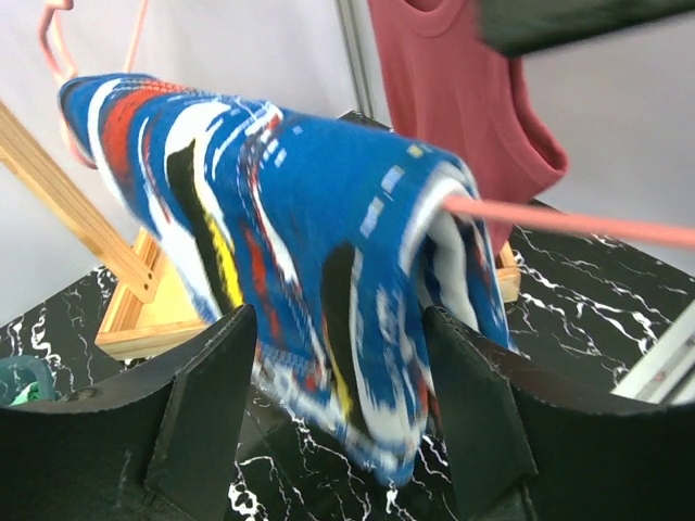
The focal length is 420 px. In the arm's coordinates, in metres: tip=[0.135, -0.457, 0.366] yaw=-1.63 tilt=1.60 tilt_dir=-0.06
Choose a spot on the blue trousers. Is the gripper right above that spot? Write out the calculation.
Blue trousers: at (272, 206)
Spot straight below the gripper: (343, 319)
Error right in the picture ≈ -0.014 m
Error up in the picture ≈ 0.016 m
Picture right, in the arm's axes = (cos(yaw), sin(yaw)) = (cos(-1.63), sin(-1.63)) = (-0.059, -0.998)
Picture up, in the arm's axes = (-sin(yaw), cos(yaw)) = (0.998, -0.059)
Move = error right × picture right + error up × picture up = -0.014 × (-0.059, -0.998) + 0.016 × (0.998, -0.059) = (0.017, 0.013) m
New position = tip + move = (0.135, -0.457) + (0.017, 0.013) = (0.152, -0.444) m
Distance to move = √(0.017² + 0.013²) = 0.021 m
Lined up (within 0.02 m)? 0.021 ≥ 0.02, so no
